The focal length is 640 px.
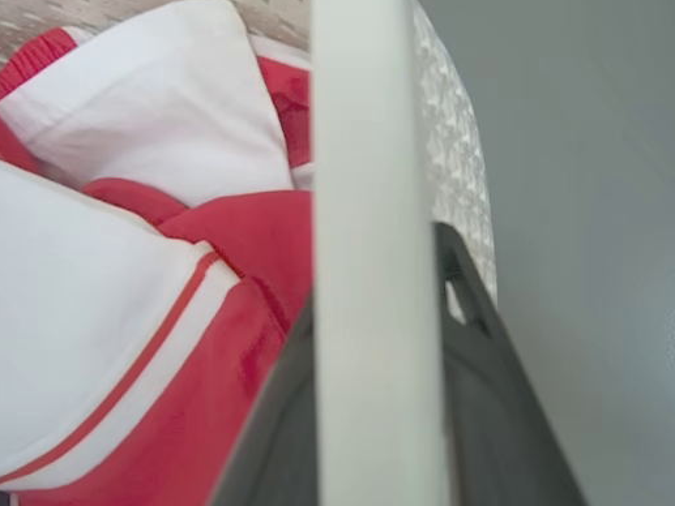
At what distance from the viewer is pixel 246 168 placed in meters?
0.197

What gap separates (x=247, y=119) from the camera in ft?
0.635

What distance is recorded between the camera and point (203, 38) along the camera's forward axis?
187 millimetres

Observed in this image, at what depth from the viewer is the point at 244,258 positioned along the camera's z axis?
185mm

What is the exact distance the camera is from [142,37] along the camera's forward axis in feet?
0.607

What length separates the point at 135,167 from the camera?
8.01 inches

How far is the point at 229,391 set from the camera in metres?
0.178

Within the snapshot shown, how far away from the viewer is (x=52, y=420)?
187mm
